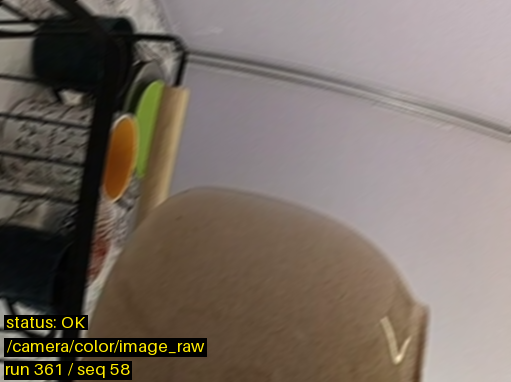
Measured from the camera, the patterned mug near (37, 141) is 0.372 metres away.
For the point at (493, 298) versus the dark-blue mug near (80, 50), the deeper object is the point at (493, 298).
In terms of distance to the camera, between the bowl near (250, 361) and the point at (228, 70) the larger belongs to the point at (228, 70).
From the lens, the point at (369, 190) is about 0.904 metres away.
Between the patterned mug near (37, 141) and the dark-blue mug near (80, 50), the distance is 0.098 metres.
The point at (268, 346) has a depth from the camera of 0.080 metres.
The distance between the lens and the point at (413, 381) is 0.083 metres.
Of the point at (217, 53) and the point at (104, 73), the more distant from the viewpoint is the point at (217, 53).
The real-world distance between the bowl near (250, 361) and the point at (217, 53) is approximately 0.922 metres.
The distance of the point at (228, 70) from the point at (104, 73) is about 0.704 metres.
